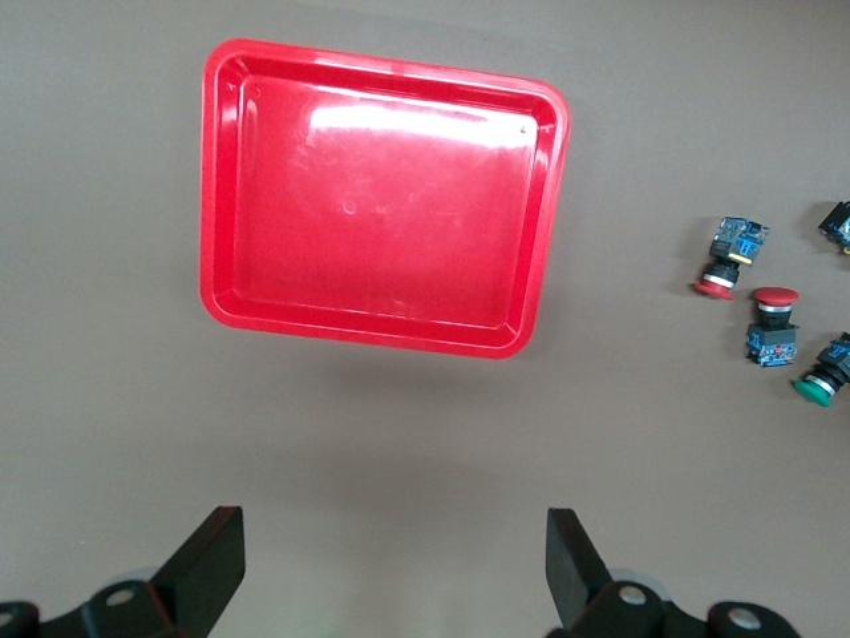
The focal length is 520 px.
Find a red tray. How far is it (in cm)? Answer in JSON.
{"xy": [379, 198], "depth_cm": 50.7}
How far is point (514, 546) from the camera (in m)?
0.614
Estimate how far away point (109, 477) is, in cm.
58.4
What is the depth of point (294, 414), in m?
0.566
